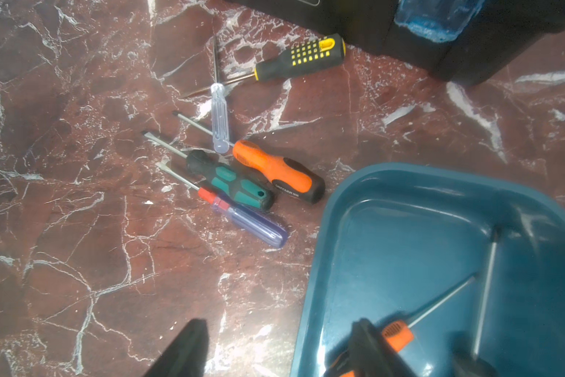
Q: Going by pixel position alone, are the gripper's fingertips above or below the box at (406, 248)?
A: below
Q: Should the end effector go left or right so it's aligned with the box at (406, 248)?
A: right
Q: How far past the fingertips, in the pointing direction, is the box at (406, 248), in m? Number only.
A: 0.117
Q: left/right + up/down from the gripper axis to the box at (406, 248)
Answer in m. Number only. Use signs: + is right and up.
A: (0.117, -0.056)
